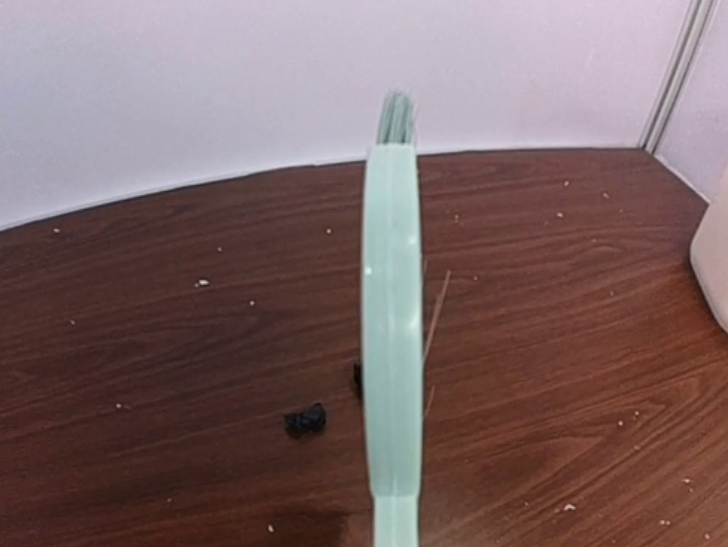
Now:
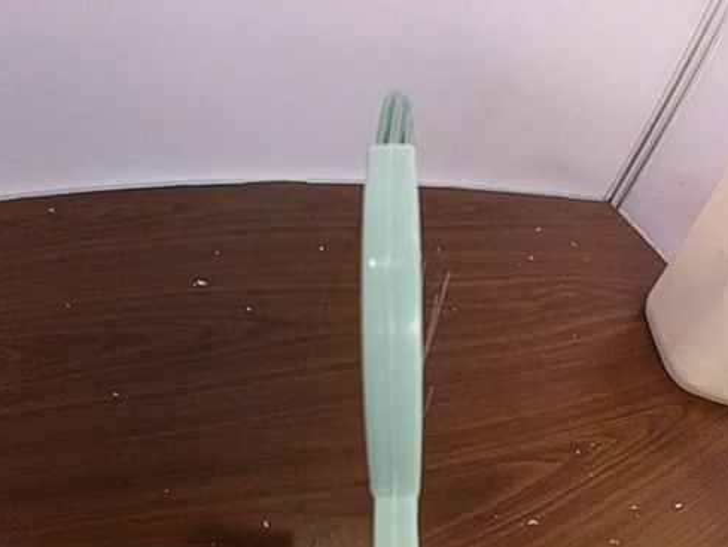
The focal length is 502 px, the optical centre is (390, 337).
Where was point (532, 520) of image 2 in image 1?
[568, 505]
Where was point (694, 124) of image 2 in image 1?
[720, 54]
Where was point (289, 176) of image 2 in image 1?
[294, 162]
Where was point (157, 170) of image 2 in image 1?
[157, 175]
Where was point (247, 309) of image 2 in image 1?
[251, 303]
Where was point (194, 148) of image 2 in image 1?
[191, 147]
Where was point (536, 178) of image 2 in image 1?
[560, 130]
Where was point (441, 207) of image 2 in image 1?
[458, 173]
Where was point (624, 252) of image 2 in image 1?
[663, 198]
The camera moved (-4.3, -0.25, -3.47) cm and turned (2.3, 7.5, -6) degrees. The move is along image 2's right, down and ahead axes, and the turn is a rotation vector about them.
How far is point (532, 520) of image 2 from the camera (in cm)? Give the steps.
In image 1: (568, 505)
Lens distortion: too large to triangulate
Depth: about 36.9 cm
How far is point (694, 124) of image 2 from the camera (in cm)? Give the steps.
In image 1: (720, 54)
Lens distortion: too large to triangulate
Depth: about 73.6 cm
